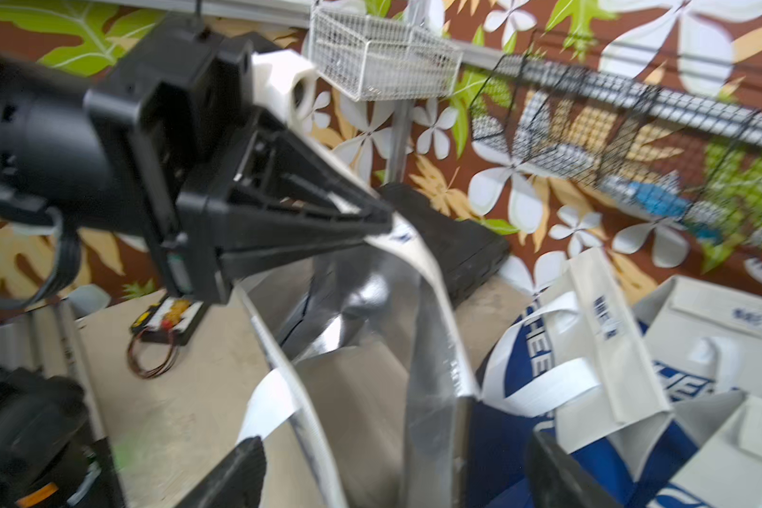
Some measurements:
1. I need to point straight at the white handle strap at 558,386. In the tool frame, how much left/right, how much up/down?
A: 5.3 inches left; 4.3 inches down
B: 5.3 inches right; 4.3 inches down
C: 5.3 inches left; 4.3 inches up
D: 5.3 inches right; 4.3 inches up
B
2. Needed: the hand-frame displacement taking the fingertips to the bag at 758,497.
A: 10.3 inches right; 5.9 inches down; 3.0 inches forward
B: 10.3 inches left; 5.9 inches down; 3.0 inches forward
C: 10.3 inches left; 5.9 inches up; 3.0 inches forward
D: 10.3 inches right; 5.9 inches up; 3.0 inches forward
A
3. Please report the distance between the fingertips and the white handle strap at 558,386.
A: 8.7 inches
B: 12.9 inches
A
